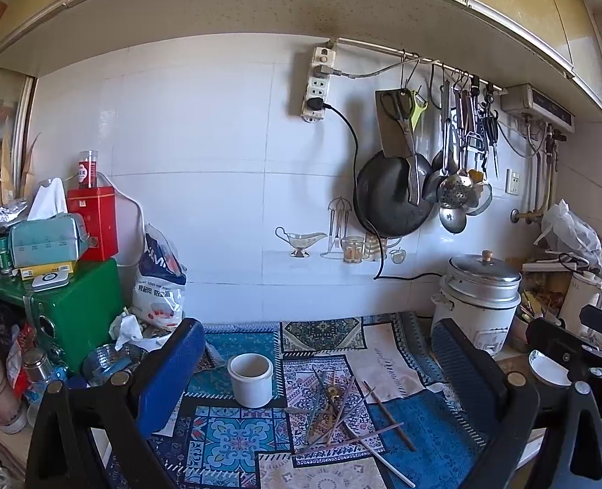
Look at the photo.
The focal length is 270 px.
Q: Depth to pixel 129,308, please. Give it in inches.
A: approximately 25.3 in
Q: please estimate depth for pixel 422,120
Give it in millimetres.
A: approximately 657 mm
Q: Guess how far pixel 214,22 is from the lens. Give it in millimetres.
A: approximately 482 mm
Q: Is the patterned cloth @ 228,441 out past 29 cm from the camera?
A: yes
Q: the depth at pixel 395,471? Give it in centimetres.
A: approximately 33.3 cm
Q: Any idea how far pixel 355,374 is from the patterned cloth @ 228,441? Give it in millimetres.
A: approximately 356 mm
